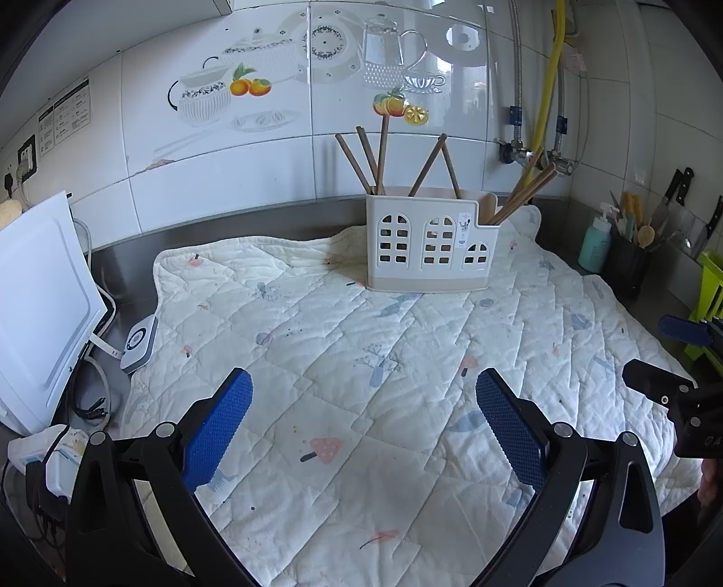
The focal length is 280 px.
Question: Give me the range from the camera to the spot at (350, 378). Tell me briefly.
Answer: Seen from the camera, the spot at (350, 378) lies at a depth of 10.8in.

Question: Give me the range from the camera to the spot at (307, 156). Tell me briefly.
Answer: Seen from the camera, the spot at (307, 156) lies at a depth of 15.7in.

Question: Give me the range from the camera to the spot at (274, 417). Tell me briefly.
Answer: Seen from the camera, the spot at (274, 417) lies at a depth of 9.1in.

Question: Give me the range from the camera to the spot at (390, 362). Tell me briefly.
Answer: Seen from the camera, the spot at (390, 362) lies at a depth of 11.5in.

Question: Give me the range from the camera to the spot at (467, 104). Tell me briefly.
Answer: Seen from the camera, the spot at (467, 104) lies at a depth of 15.8in.

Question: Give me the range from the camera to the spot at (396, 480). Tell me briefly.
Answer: Seen from the camera, the spot at (396, 480) lies at a depth of 7.2in.

